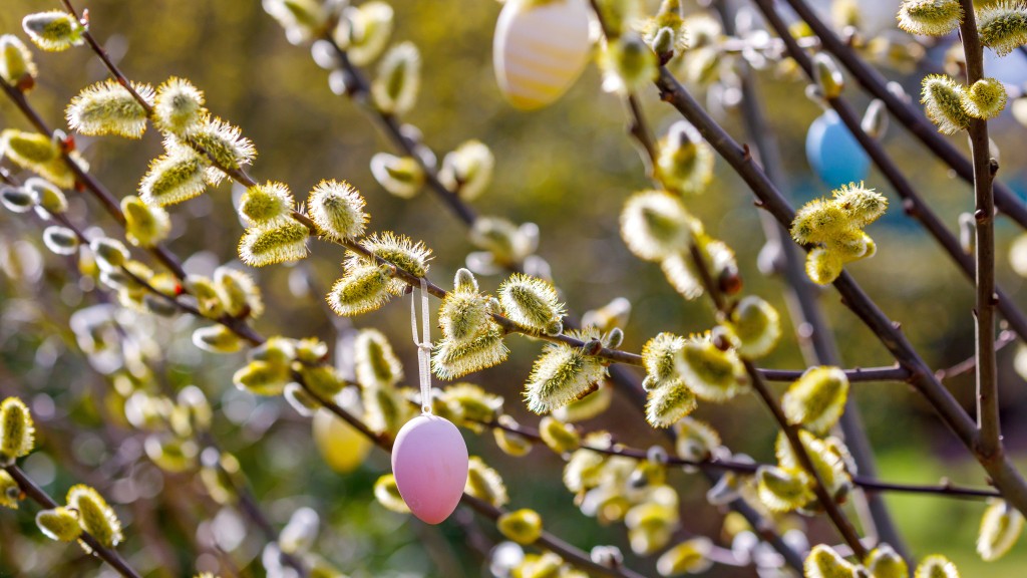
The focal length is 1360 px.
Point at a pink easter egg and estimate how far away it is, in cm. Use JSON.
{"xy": [430, 467], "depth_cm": 47.9}
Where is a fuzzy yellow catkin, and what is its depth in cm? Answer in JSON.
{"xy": [110, 110], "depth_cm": 46.3}
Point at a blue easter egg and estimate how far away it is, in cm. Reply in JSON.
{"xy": [835, 152], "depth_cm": 77.2}
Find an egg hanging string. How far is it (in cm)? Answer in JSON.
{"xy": [422, 343], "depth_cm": 49.0}
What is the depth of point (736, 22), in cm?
80.2
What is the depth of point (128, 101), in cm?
46.5
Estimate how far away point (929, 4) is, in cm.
43.4
